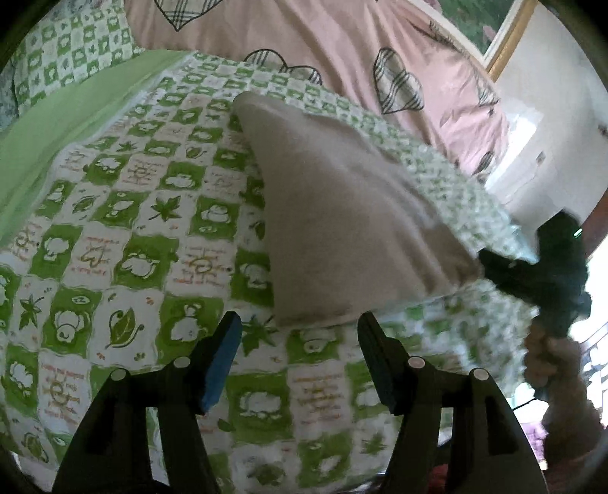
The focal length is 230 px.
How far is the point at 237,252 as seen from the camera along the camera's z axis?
16.9cm

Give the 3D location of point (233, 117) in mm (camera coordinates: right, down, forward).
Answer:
(-95, -199, 289)

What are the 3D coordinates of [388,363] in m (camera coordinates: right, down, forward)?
(0.033, 0.040, 0.075)

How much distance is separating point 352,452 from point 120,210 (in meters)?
0.243

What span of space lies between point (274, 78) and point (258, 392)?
1.832 ft

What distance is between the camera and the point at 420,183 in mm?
435

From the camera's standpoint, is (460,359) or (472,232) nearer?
(460,359)

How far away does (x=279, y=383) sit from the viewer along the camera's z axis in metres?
0.124

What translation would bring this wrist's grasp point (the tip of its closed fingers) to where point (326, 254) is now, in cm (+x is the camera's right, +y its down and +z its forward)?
(1.7, -3.5, 1.6)

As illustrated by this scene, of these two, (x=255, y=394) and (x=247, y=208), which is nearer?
(x=255, y=394)

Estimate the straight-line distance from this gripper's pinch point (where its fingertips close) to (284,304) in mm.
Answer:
11

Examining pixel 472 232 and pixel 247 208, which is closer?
pixel 247 208

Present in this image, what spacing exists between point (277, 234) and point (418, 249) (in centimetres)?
12.6

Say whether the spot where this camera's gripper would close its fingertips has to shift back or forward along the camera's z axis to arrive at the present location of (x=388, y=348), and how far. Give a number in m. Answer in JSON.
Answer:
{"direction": "back", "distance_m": 0.048}

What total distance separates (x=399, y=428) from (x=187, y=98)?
1.557 feet

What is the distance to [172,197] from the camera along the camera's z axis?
172 millimetres

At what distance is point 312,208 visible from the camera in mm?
158

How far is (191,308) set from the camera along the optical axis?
129 mm

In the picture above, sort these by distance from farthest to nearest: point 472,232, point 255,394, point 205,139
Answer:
point 472,232 → point 205,139 → point 255,394

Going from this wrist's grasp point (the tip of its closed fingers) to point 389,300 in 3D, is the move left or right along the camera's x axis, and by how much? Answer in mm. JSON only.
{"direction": "right", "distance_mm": 61}

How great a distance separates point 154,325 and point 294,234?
10.3cm

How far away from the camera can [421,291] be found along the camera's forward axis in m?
0.167

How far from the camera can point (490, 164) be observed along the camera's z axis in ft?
2.165

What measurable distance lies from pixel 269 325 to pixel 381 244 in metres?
0.096

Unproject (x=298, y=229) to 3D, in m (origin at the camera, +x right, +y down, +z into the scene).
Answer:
(0.000, -0.017, 0.151)

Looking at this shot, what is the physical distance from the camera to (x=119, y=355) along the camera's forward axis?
0.299 feet

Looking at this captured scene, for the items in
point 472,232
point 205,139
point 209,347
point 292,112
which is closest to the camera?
point 209,347
